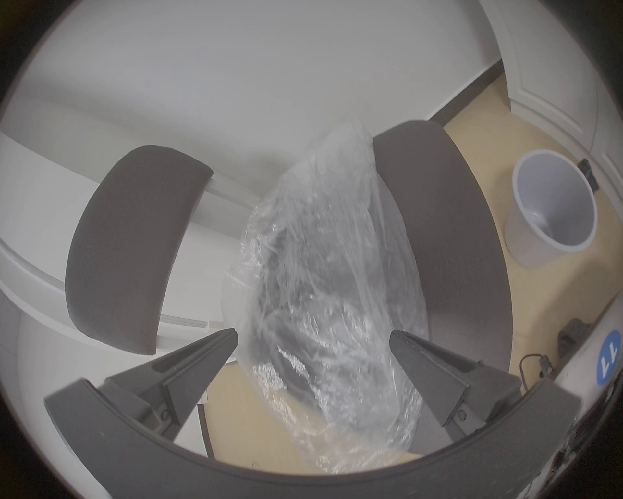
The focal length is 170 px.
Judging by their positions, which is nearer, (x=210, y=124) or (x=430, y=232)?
(x=430, y=232)

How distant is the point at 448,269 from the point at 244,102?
59.1cm

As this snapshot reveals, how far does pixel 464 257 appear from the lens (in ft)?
0.350

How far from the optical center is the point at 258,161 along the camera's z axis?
1.700ft

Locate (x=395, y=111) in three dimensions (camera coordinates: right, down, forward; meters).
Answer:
(0.317, -0.515, 0.471)

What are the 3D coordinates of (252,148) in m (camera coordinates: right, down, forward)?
(-0.189, -0.329, 0.479)

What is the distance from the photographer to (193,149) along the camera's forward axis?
0.415 meters

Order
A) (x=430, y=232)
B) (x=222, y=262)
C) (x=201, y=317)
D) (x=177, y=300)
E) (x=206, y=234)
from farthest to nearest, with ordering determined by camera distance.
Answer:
1. (x=201, y=317)
2. (x=177, y=300)
3. (x=222, y=262)
4. (x=206, y=234)
5. (x=430, y=232)

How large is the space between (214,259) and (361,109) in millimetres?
662

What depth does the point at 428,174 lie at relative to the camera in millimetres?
146

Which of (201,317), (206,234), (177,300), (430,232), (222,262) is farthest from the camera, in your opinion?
(201,317)

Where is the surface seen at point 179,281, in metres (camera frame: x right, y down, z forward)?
(-0.416, 0.100, 0.445)

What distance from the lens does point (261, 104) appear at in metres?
0.385

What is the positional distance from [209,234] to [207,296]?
12.69 inches

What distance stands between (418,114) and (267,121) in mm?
590

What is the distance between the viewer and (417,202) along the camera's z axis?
0.486 ft

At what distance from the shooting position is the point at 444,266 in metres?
0.117

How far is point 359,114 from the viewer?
1.534 feet

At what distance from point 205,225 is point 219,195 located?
0.253 ft

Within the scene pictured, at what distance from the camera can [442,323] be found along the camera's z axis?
0.105 metres

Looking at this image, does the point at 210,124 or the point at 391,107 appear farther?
the point at 391,107

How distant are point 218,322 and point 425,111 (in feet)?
4.393

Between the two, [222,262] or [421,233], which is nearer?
[421,233]
